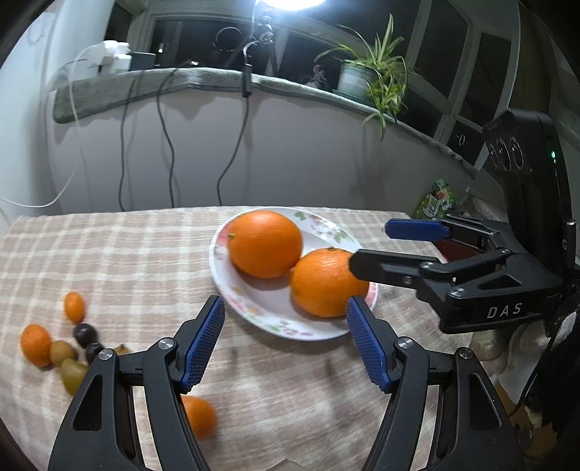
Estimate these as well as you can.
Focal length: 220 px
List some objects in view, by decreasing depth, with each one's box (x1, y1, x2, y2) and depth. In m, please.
- potted spider plant: [315, 14, 407, 139]; 0.422 m
- white floral plate: [209, 207, 378, 341]; 0.206 m
- large orange fruit: [228, 211, 303, 279]; 0.190 m
- large orange fruit: [291, 248, 369, 317]; 0.175 m
- small orange fruit: [182, 395, 218, 440]; 0.097 m

